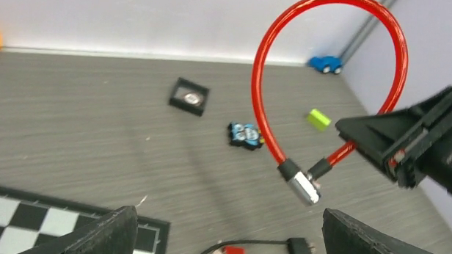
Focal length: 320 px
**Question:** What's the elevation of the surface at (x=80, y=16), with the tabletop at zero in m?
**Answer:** 0.061 metres

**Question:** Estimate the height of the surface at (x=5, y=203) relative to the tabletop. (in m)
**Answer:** 0.020 metres

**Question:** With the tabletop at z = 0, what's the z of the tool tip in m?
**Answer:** 0.316 metres

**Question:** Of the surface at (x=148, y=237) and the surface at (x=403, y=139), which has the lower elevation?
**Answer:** the surface at (x=148, y=237)

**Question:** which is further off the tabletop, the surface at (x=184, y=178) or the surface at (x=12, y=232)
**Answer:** the surface at (x=12, y=232)

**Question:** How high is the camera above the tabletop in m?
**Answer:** 0.440 metres

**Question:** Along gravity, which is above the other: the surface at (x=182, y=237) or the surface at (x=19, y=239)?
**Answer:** the surface at (x=19, y=239)

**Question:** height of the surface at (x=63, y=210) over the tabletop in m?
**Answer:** 0.019 metres

